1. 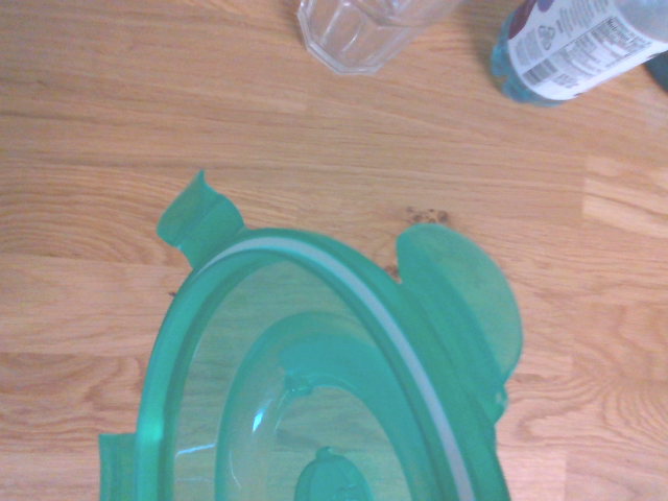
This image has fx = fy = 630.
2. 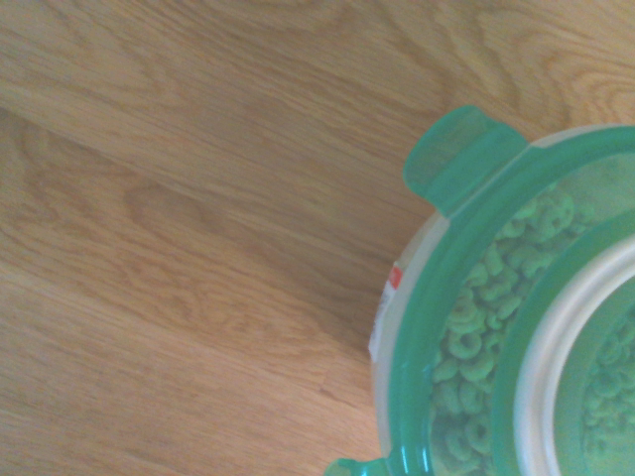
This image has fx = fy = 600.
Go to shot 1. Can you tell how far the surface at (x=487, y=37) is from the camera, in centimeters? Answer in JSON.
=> {"answer_cm": 42.0}
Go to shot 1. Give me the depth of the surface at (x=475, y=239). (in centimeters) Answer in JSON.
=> {"answer_cm": 40.9}
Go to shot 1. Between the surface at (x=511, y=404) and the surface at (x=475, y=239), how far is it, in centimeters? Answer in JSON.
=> {"answer_cm": 10.8}
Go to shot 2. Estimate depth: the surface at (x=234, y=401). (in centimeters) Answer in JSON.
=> {"answer_cm": 25.7}
